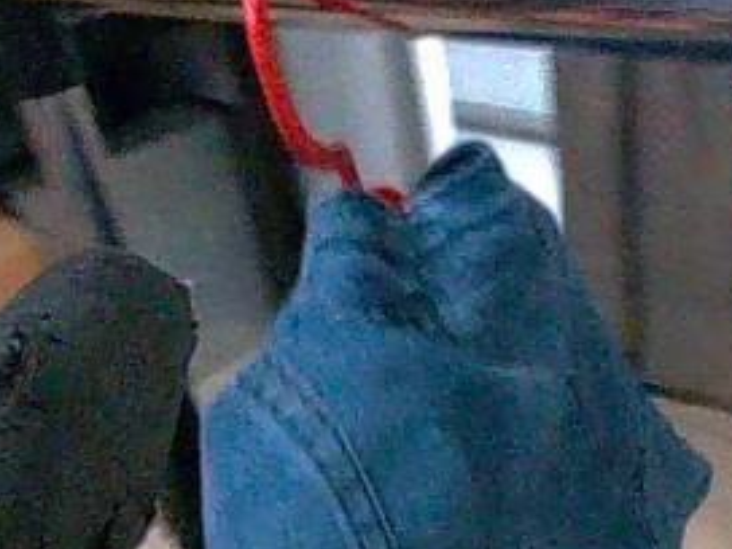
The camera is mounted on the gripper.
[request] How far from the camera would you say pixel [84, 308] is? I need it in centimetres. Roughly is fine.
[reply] 9cm
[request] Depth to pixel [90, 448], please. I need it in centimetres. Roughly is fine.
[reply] 8cm
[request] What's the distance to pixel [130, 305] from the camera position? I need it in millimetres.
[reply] 94mm
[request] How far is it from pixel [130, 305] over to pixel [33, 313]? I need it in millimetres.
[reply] 9mm
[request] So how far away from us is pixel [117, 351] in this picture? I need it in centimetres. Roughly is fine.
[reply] 9cm
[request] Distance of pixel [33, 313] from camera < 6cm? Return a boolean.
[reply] false
